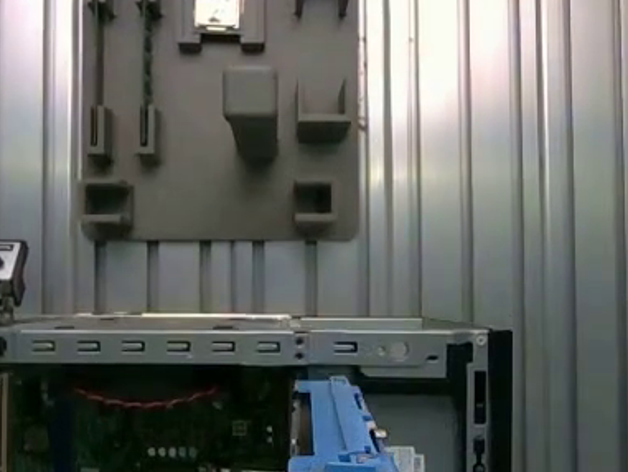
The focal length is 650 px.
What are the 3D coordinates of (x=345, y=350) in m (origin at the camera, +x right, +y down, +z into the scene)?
(0.015, 0.056, 0.316)

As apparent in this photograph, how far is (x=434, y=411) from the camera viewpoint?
1.083ft

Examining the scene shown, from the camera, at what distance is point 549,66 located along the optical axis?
0.512 metres

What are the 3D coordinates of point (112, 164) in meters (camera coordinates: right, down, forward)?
(-0.148, -0.052, 0.479)

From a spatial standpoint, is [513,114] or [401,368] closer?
[401,368]

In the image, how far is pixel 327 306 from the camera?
0.487 meters

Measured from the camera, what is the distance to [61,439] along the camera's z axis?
45.5 cm

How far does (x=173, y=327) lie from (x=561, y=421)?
0.313m

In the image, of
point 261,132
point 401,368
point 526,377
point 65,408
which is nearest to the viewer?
point 401,368

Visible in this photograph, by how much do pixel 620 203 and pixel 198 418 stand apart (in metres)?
0.357

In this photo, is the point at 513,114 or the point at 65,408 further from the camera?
the point at 513,114

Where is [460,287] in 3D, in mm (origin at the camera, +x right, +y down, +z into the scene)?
(110, 40, 493)

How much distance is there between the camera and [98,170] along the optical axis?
18.72 inches

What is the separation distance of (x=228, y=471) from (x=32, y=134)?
11.38 inches

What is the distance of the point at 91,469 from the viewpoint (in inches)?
17.90

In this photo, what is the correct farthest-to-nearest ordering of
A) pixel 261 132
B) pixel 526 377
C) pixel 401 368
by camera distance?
pixel 526 377, pixel 261 132, pixel 401 368

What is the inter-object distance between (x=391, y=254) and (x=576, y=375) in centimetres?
16.7

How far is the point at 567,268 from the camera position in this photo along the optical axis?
498 mm

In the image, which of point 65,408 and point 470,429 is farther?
point 65,408

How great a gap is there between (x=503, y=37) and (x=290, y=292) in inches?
10.05

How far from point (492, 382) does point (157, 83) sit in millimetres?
321

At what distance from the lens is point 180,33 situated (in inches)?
19.00

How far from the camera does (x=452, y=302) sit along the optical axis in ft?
1.613
